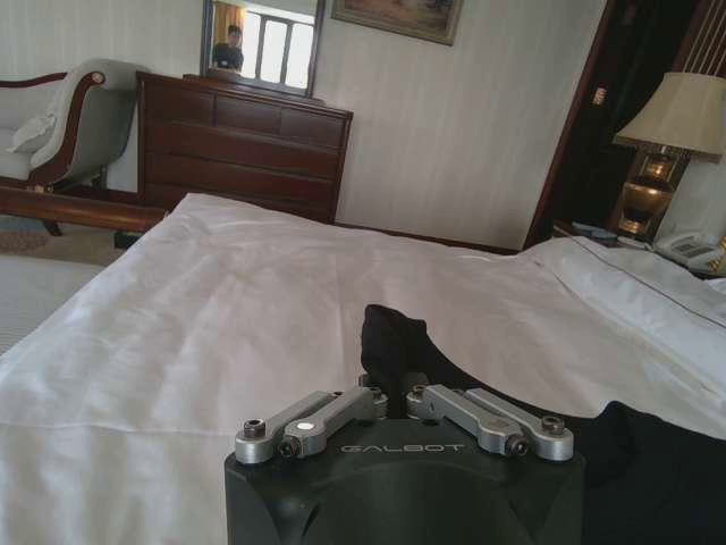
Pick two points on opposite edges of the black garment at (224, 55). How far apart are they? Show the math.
True size ≈ 18.0 cm
Endpoints: (212, 53), (242, 60)
Size in the image = sqrt((242 - 212)^2 + (60 - 53)^2) = 31 px
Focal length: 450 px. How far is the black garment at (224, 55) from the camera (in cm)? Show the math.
Distance from the camera = focal length * true size / size in the image = 450 * 18.0 / 31 = 261.3 cm
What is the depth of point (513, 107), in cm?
312.4
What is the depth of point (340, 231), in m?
1.204
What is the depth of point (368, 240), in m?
1.178
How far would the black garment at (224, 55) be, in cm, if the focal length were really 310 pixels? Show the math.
Distance from the camera = focal length * true size / size in the image = 310 * 18.0 / 31 = 180.0 cm
